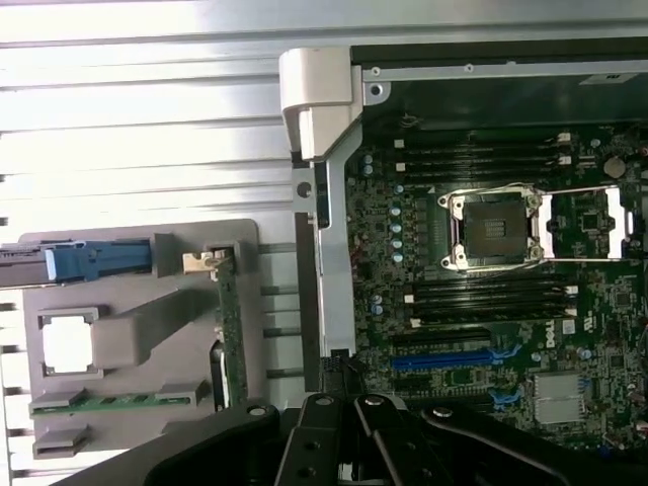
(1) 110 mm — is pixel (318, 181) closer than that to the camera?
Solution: no
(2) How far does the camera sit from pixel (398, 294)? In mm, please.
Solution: approximately 362 mm
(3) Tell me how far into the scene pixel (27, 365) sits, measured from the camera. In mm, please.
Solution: approximately 369 mm
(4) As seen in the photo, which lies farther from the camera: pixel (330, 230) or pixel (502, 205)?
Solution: pixel (502, 205)
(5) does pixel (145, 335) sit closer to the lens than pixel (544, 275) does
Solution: yes
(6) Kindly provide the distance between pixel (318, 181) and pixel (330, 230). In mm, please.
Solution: approximately 28 mm
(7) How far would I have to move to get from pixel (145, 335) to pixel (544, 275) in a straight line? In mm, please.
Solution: approximately 336 mm
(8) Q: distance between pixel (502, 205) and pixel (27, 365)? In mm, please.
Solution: approximately 464 mm
